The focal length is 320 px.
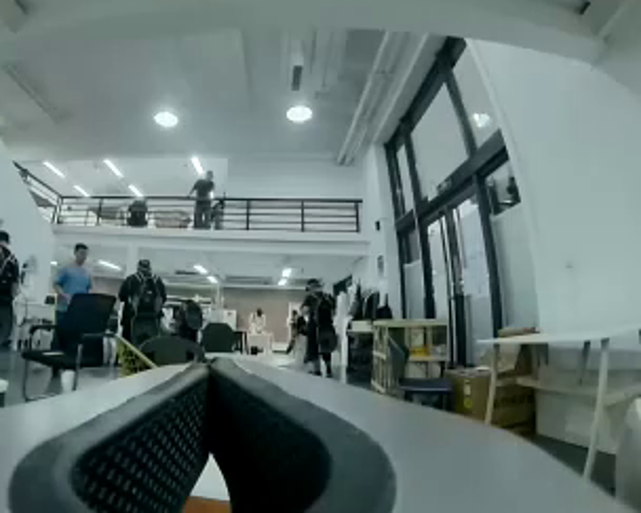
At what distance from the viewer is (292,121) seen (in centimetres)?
629.1

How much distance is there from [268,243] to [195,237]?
5.001 ft

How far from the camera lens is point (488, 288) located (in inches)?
152.98

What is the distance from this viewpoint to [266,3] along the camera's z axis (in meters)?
1.26

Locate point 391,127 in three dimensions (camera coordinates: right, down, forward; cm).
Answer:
(138.5, -230.6, 576.6)

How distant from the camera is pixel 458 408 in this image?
2487 millimetres

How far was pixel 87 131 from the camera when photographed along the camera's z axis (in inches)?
212.36

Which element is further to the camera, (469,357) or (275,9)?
(469,357)

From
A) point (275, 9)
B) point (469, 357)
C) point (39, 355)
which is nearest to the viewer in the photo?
point (275, 9)

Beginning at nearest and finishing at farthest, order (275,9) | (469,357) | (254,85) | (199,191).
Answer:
(275,9) → (469,357) → (254,85) → (199,191)

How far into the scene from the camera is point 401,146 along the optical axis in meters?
5.88

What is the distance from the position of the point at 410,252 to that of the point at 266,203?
299.2 centimetres

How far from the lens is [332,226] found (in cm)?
681.2

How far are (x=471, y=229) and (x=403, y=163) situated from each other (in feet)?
7.09

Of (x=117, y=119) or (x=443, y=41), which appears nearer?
(x=443, y=41)

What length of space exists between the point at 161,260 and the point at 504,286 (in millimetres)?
6053

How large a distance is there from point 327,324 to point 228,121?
446.0 cm

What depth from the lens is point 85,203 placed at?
221.88 inches

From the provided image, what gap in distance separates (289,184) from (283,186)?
14.7 cm

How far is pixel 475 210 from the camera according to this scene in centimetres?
405.1

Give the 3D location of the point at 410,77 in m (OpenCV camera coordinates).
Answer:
(1.476, -2.598, 4.483)

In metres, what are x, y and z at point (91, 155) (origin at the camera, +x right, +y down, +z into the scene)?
(-4.908, -2.155, 5.488)

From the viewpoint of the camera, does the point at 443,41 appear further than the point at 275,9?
Yes
